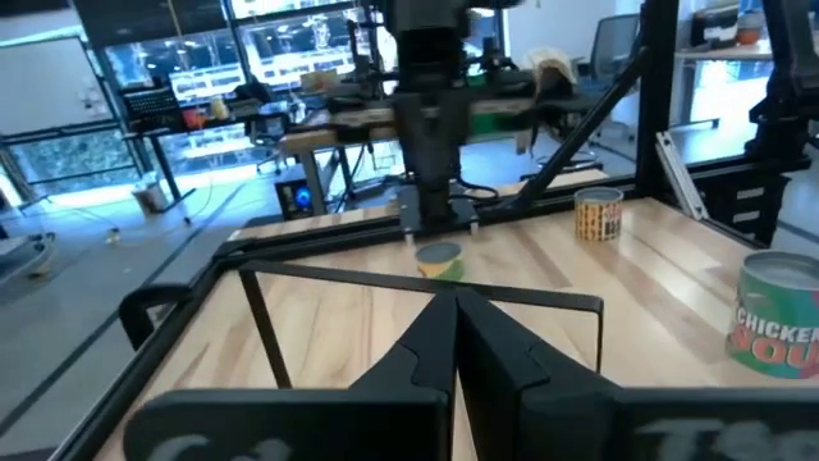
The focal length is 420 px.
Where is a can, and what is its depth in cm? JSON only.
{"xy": [772, 343], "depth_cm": 32.7}
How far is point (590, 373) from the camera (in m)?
0.063
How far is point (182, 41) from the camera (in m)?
4.016
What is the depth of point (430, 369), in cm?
6.4
